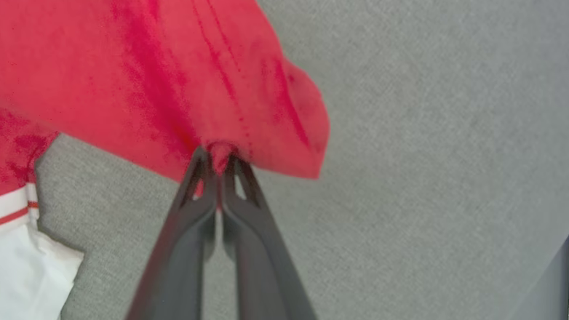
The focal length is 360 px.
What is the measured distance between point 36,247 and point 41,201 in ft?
0.088

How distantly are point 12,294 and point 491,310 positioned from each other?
1.164 feet

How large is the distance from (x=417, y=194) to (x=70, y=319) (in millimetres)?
246

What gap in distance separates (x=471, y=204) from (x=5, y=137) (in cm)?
31.6

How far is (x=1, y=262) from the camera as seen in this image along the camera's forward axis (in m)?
0.181

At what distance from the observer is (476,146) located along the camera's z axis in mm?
285

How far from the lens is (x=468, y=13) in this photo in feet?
0.873

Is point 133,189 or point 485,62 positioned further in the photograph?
point 485,62

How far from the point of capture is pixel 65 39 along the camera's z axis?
152 mm

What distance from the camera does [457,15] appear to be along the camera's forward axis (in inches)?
10.33

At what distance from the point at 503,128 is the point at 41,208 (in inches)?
12.66

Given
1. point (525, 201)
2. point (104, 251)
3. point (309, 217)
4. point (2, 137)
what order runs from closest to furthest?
point (2, 137) < point (104, 251) < point (309, 217) < point (525, 201)

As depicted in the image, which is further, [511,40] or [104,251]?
[511,40]

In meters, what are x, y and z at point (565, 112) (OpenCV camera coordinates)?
(0.219, -0.039, 0.319)

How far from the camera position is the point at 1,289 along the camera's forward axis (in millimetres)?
185

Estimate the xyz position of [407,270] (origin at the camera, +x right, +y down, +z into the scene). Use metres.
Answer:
(0.086, 0.078, 0.284)

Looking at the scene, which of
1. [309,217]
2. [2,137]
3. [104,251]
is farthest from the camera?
[309,217]

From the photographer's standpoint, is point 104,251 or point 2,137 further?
point 104,251

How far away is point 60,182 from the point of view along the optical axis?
18.7 centimetres

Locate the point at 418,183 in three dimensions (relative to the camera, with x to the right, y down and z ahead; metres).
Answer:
(0.090, 0.015, 0.271)

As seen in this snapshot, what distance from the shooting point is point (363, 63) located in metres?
0.239

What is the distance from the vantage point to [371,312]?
28.1 cm

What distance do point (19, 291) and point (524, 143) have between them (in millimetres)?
365
